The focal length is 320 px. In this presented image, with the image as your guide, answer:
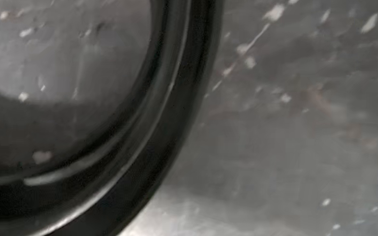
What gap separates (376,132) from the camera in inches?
6.63

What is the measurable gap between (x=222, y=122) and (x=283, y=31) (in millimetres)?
41

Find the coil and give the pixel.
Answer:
(138, 165)

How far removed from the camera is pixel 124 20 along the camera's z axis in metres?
0.135

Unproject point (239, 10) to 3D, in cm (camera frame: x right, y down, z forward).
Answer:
(1.8, -4.1, 14.7)

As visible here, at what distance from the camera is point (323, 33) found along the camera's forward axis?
0.514 ft

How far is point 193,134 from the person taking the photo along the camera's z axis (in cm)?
14.9

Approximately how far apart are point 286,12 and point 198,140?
0.060 meters

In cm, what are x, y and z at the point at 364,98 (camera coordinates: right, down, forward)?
(6.9, -0.7, 16.5)

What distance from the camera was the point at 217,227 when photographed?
15.8 centimetres

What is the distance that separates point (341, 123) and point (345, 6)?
0.045m

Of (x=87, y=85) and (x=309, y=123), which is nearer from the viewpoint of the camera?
(x=87, y=85)

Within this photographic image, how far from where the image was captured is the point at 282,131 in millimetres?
159

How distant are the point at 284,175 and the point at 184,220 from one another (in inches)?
1.88

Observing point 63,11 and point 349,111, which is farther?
point 349,111

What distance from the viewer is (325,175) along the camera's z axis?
0.545 ft

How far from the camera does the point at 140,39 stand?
138 mm
